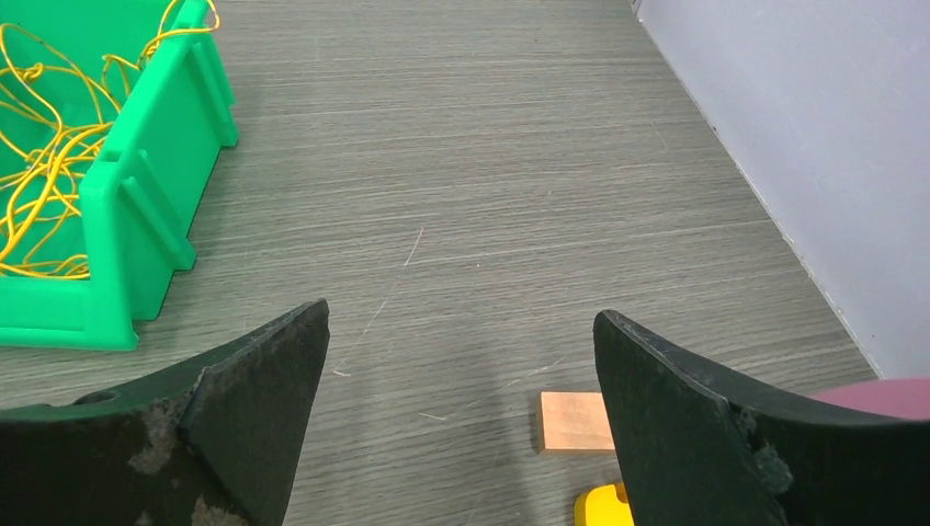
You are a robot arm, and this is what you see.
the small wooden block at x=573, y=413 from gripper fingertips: 0.094 m.
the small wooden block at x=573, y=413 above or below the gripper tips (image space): Below.
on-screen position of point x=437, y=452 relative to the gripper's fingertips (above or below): Below.
